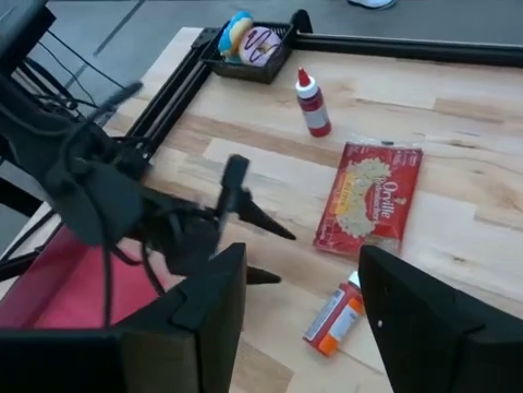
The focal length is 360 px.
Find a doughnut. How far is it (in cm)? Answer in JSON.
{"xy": [262, 42], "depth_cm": 62.6}
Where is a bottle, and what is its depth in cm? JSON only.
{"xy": [309, 97], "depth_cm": 48.3}
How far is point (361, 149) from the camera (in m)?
0.495
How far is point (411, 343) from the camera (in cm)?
7.3
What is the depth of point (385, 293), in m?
0.085
